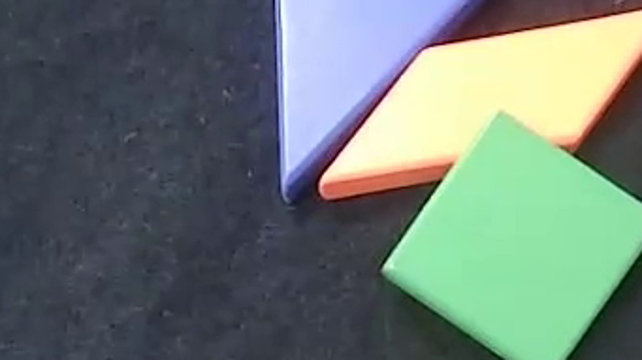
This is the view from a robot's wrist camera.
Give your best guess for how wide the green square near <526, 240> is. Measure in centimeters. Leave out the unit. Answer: 3.4
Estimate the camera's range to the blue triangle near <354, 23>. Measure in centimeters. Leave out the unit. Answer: 16.3
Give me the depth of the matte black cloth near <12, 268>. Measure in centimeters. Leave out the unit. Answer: 16.8
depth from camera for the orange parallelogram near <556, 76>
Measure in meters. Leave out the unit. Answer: 0.159
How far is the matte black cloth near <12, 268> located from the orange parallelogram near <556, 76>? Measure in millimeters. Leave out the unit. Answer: 110
